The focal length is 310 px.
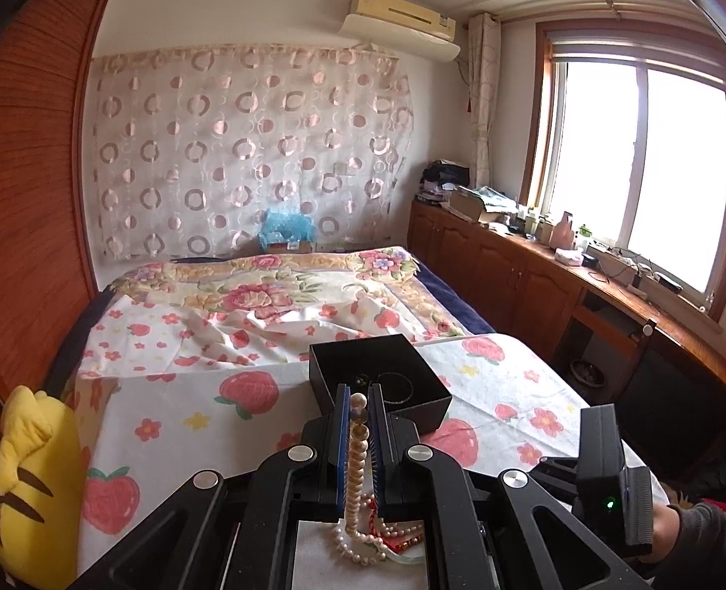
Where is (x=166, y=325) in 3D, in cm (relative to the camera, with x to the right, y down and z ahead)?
(-64.5, 9.1, 85.4)

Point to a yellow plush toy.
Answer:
(31,482)

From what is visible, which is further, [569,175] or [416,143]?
[416,143]

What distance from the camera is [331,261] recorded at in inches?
57.91

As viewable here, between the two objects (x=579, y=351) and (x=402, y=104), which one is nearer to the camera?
(x=579, y=351)

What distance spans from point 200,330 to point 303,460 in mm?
929

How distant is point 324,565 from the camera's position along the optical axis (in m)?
0.176

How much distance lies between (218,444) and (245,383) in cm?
10.1

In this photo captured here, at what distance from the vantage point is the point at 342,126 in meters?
1.896

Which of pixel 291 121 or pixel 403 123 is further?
pixel 403 123

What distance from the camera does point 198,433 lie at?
28.0cm

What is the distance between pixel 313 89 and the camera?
1704 millimetres

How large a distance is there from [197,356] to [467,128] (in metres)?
2.451

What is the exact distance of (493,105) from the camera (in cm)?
182.5

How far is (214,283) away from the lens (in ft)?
3.915

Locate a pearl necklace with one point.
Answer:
(357, 456)

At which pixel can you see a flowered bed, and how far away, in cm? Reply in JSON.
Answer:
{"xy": [270, 297], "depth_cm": 114.4}

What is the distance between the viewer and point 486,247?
171.3 centimetres

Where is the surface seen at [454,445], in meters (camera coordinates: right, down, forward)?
(0.106, 0.172, 0.311)

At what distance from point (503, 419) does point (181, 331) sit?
3.030 ft
